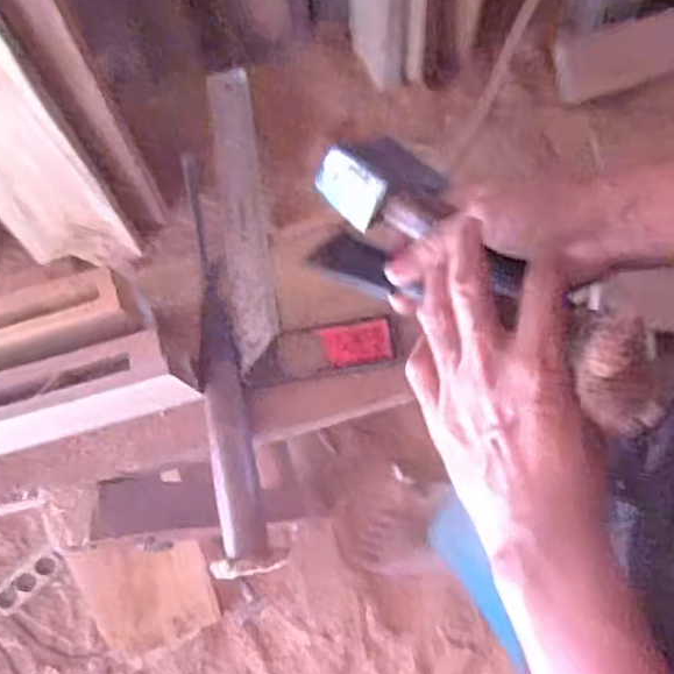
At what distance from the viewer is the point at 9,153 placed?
42.10 inches

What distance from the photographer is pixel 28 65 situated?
3.190 feet

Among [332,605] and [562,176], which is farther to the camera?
[562,176]

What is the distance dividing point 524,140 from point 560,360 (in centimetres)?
113.7

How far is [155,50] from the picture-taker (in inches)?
49.87

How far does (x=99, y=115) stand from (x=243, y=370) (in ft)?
2.39

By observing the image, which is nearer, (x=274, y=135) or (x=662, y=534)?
(x=662, y=534)

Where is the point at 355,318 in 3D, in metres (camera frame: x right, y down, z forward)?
(0.014, -0.014, 0.575)

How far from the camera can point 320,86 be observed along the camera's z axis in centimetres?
133.7

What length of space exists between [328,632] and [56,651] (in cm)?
48.0

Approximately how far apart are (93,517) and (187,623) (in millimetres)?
707

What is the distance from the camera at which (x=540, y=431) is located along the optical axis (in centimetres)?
35.2

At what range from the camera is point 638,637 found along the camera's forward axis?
309 mm

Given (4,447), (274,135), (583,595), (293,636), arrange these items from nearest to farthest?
(583,595) → (4,447) → (293,636) → (274,135)

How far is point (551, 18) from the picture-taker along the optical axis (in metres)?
1.32

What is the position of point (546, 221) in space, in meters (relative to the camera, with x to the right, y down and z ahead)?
(0.121, -0.066, 0.429)

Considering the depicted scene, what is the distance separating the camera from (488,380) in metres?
0.37

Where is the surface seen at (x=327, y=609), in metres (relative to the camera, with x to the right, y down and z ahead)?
(-0.017, 0.474, 1.227)

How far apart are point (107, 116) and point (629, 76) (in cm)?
94.6

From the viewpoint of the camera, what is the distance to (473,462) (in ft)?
1.21

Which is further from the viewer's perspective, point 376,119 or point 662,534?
point 376,119

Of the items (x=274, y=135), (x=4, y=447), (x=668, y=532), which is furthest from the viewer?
(x=274, y=135)

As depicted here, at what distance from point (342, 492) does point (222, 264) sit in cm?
74.5
